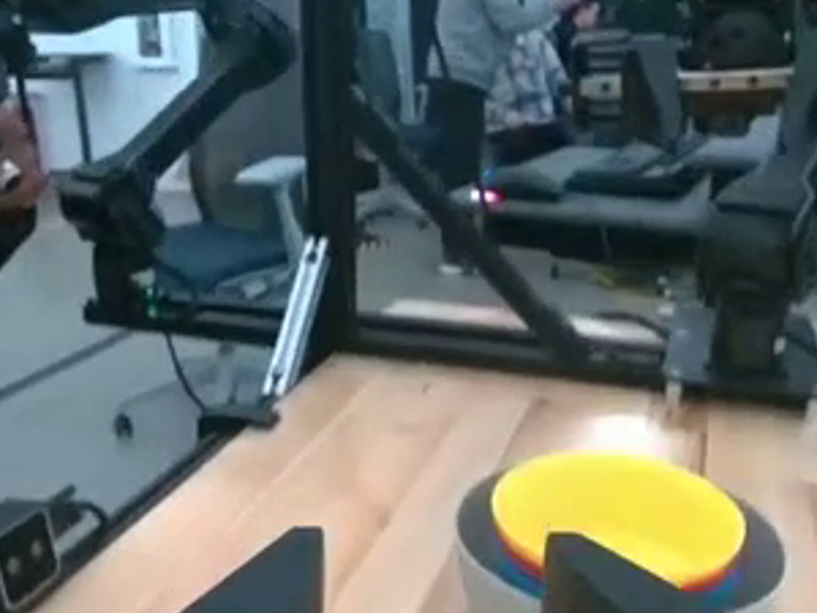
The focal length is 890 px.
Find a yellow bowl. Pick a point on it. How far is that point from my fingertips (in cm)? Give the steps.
Where the fingertips would meet: pixel (453, 562), depth ≈ 10.9 cm
Yellow bowl: pixel (622, 499), depth ≈ 45.2 cm
Forward = object depth - fingertip depth = 45.2 - 10.9 = 34.3 cm
Right of the fingertips ≈ 12.0 cm
Down from the fingertips ≈ 2.6 cm
Total distance = √(forward² + right² + down²) = √(34.3² + 12.0² + 2.6²) = 36.4 cm
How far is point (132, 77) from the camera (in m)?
4.869
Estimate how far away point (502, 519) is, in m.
0.421
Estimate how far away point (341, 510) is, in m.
0.568
